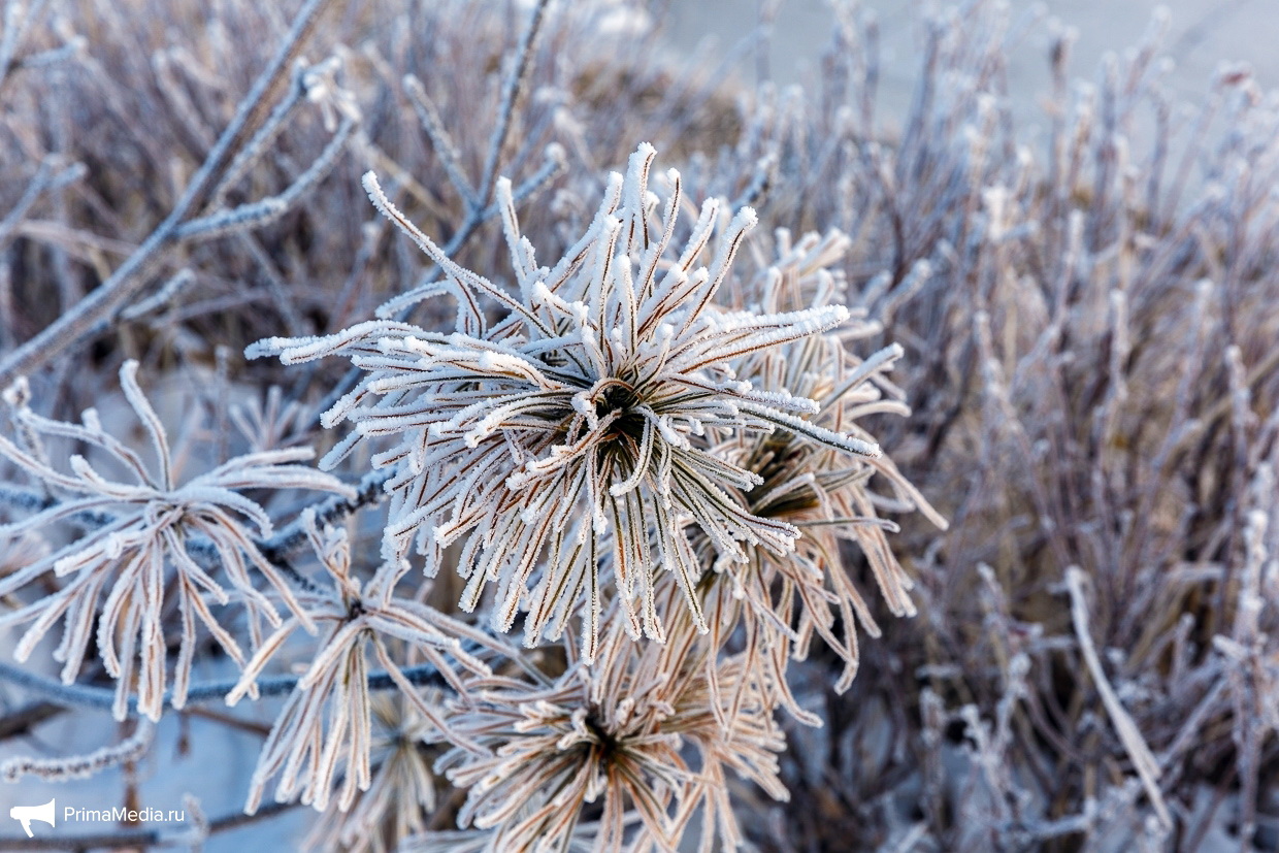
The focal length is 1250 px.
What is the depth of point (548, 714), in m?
0.351
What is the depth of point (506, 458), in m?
0.297
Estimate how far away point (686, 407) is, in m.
0.294
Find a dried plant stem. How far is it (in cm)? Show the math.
Location: (1112, 699)
Endpoints: (1066, 571), (1168, 827)
Size in the image = √((1168 - 1066)² + (827 - 571)²) = 276 px
Actual size ≈ 10.0 cm
Distance from the camera = focal length × actual size / size in the image = 1250 × 10.0 / 276 = 45.3 cm
